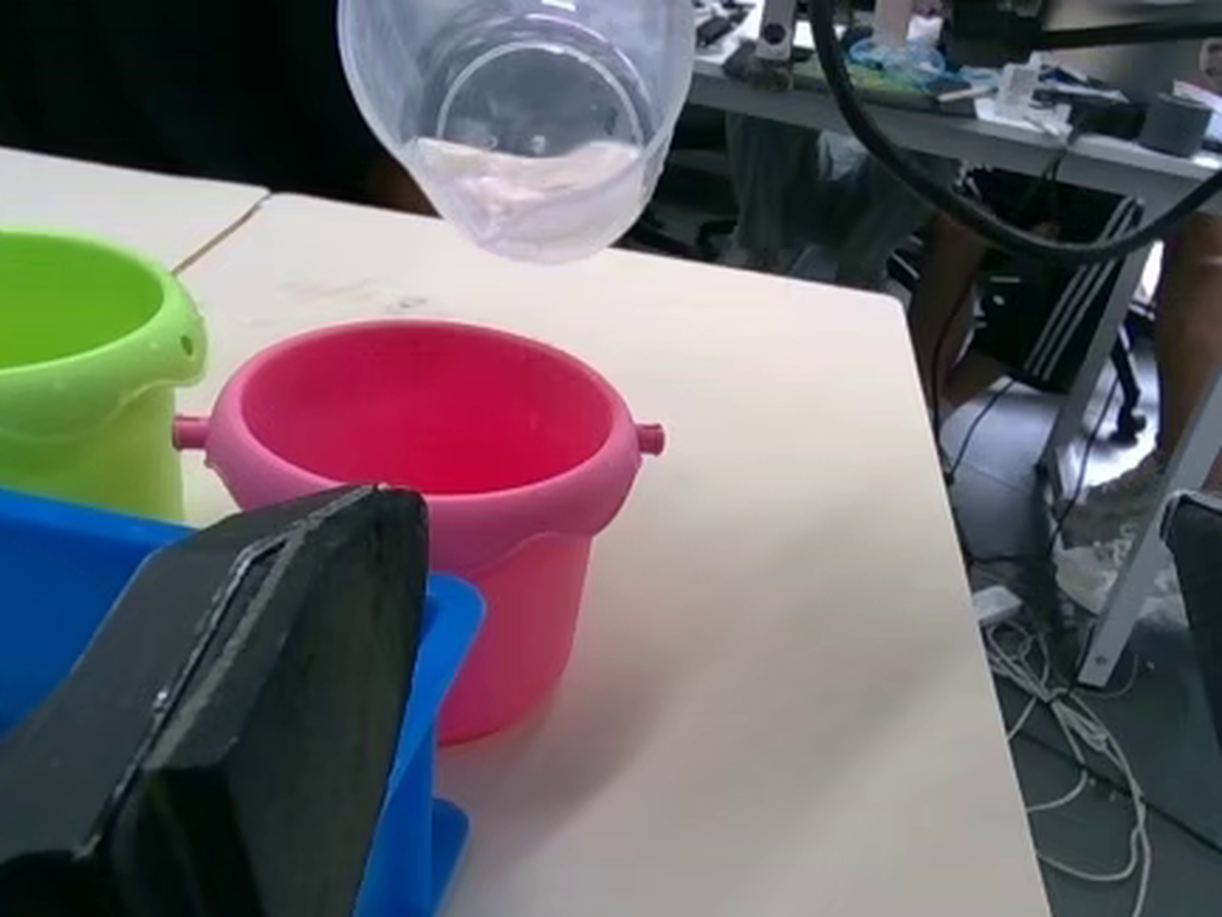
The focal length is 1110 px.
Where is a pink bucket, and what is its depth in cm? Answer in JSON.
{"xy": [520, 447], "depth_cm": 33.5}
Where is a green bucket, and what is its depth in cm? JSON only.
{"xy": [1, 325], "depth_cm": 33.6}
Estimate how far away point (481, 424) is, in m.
0.337
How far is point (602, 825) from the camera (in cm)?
29.3
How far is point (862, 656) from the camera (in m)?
0.370
